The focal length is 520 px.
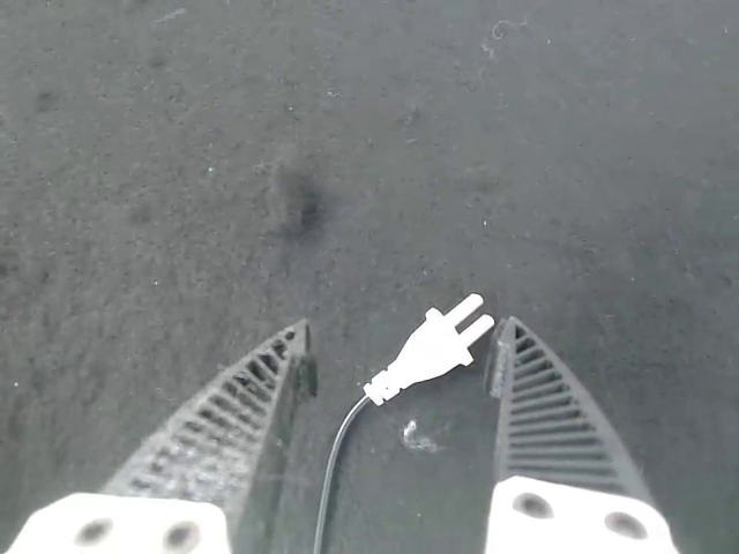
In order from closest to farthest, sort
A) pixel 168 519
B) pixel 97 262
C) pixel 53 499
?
pixel 168 519, pixel 53 499, pixel 97 262

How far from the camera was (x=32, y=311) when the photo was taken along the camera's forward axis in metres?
0.213

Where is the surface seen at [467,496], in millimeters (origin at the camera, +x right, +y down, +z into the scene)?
(35, 76, 178)

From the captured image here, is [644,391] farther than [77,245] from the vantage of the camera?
No

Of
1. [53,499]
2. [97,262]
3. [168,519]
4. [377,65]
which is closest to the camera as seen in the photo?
[168,519]

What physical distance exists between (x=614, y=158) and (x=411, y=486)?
15.7 cm

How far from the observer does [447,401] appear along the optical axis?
190 millimetres

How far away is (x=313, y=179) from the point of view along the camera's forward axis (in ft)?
0.753

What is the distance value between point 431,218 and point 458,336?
53 millimetres

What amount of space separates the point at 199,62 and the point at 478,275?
0.564ft

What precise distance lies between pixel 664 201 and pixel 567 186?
3.8cm

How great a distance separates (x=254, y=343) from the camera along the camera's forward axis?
20.2 centimetres

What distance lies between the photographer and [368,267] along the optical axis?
8.35 inches

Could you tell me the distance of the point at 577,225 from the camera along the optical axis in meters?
0.213

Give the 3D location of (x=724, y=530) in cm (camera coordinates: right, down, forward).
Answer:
(11.8, 8.5, 16.9)

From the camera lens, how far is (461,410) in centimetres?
18.8

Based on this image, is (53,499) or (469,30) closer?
(53,499)

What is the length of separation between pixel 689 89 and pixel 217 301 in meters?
0.225

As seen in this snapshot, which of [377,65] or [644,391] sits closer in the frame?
[644,391]

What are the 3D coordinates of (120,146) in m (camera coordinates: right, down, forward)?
(-0.111, -0.057, 0.243)

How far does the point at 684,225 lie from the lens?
0.689 ft

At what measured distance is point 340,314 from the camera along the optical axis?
205mm

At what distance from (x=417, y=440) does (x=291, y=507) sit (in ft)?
0.159
